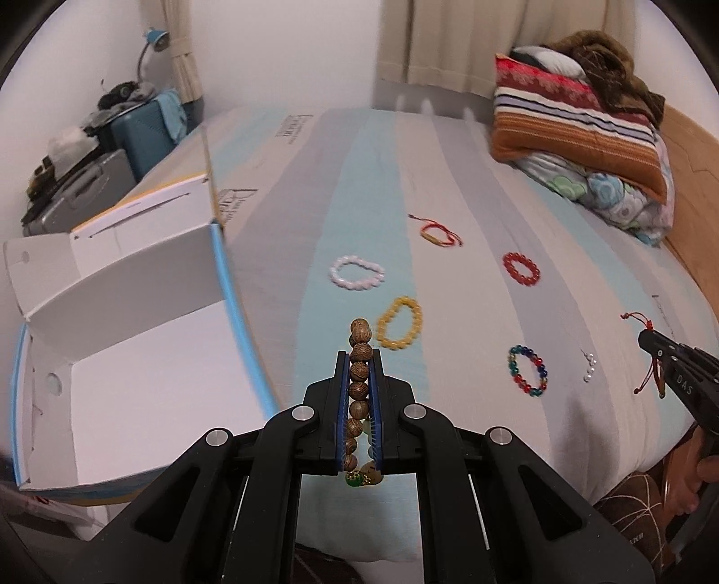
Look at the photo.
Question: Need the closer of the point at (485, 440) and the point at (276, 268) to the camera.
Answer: the point at (485, 440)

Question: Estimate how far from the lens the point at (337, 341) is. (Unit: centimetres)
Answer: 31.4 cm

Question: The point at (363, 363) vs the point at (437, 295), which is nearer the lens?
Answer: the point at (363, 363)

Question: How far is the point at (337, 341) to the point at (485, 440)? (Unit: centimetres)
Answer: 25.9 cm

